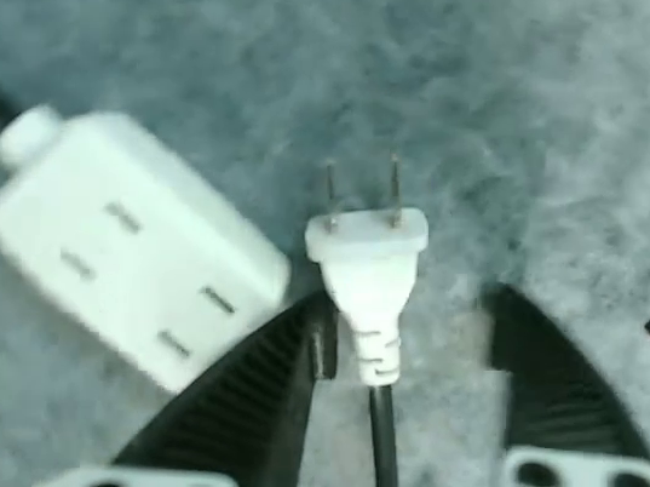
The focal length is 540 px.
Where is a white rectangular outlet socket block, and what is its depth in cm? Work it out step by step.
Pixel: (124, 238)
Edge pixels: (5, 131), (237, 340)
Apparent span = √((237 - 5)² + (340 - 131)²) = 312 px
Actual span ≈ 5.6 cm
Depth = focal length × actual span / apparent span = 540 × 5.6 / 312 = 9.7 cm
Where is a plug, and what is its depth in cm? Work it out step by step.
Pixel: (366, 251)
Edge pixels: (325, 289), (426, 245)
Apparent span = √((426 - 325)² + (289 - 245)²) = 110 px
Actual span ≈ 2.1 cm
Depth = focal length × actual span / apparent span = 540 × 2.1 / 110 = 10.3 cm
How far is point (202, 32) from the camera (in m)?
0.104
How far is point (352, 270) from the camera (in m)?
0.102
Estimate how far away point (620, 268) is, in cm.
12.2
